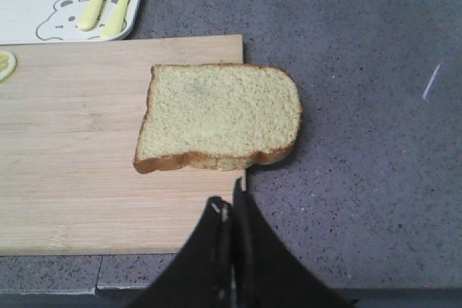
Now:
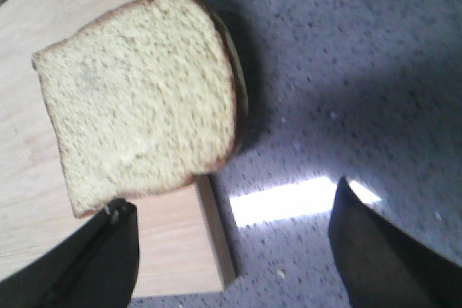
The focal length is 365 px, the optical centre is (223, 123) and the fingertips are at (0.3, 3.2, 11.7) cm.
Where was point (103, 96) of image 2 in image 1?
[204, 98]
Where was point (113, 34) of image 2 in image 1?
[228, 73]
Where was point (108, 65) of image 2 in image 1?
[217, 85]
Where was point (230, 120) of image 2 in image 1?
[294, 132]
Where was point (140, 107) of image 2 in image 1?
[232, 110]
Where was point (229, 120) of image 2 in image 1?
[294, 131]
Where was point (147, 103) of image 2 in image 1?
[238, 109]
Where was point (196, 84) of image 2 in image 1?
[277, 109]
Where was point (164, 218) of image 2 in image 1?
[208, 187]
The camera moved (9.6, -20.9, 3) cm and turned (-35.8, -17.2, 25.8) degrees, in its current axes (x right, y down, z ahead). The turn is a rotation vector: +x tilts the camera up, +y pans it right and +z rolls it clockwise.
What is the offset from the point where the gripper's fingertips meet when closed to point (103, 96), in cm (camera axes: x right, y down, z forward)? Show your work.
Same point in image 1: (204, 98)
Lens distortion: small
Without the rotation = (204, 98) rotated by (35.8, 17.2, -25.8) degrees = (250, -190)
Parallax in y = -190 − 96 = -286 px
Pixels from centre = -190 − 123 = -313 px
Depth = (focal length × move down − pixels from centre × move ahead) / parallax = (365 × (-20.9) − (-313) × 3) / (-286) = (-7628.5 − (-939)) / (-286) = -6689.5 / (-286) = 23.4 cm
Right of the camera = (x − centre x) × depth / focal length = (103 − 223) × 23.4 / 365 = -7.7 cm
Down from the camera = (y − centre y) × depth / focal length = (96 − 123) × 23.4 / 365 = -1.7 cm
From the fingertips = (right, down, depth) − fingertips = (-7.7, -1.7, 23.4) − (0.3, 3.2, 11.7) = (-8.0, -4.9, 11.7) cm
Between the fingers? no
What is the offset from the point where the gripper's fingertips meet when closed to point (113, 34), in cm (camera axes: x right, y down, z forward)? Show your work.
Same point in image 1: (228, 73)
Lens distortion: small
Without the rotation = (228, 73) rotated by (35.8, 17.2, -25.8) degrees = (264, -254)
Parallax in y = -254 − 34 = -288 px
Pixels from centre = -254 − 123 = -377 px
Depth = (focal length × move down − pixels from centre × move ahead) / parallax = (365 × (-20.9) − (-377) × 3) / (-288) = (-7628.5 − (-1131)) / (-288) = -6497.5 / (-288) = 22.6 cm
Right of the camera = (x − centre x) × depth / focal length = (113 − 223) × 22.6 / 365 = -6.8 cm
Down from the camera = (y − centre y) × depth / focal length = (34 − 123) × 22.6 / 365 = -5.5 cm
From the fingertips = (right, down, depth) − fingertips = (-6.8, -5.5, 22.6) − (0.3, 3.2, 11.7) = (-7.1, -8.7, 10.9) cm
Between the fingers? no
